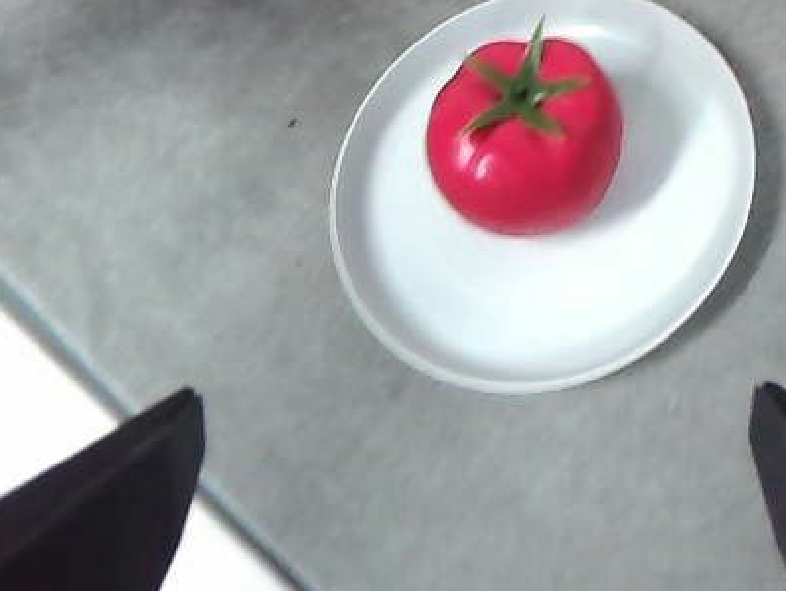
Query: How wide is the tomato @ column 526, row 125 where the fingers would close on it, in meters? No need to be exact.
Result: 0.08 m
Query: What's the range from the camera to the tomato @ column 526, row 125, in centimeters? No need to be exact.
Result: 34 cm
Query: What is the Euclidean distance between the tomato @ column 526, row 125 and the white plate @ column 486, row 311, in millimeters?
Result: 87 mm
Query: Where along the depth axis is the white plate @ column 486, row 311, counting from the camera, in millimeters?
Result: 377 mm
